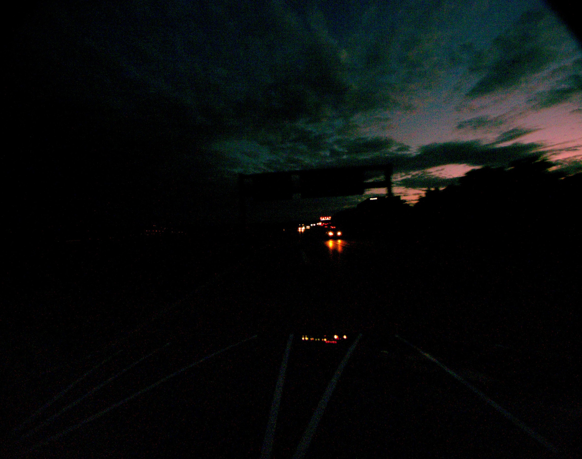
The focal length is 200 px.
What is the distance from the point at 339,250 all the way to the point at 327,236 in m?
18.7

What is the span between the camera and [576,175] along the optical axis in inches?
1165

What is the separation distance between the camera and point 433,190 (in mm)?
61178

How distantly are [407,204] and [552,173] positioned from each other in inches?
1767

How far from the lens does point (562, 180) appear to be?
29449 mm

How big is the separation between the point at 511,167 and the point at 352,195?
3047cm

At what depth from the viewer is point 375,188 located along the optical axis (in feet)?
94.7

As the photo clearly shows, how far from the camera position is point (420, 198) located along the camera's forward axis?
6181 centimetres

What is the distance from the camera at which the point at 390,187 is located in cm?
2856

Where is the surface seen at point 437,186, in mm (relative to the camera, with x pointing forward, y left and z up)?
(56102, -40053, 12545)

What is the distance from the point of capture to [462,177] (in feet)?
146

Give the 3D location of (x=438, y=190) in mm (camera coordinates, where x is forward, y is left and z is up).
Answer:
(55985, -40043, 11273)

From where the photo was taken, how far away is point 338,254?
43.0ft

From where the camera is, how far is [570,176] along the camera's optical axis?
1323 inches

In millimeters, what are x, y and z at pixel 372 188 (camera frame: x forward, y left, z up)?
(28868, -11403, 6156)
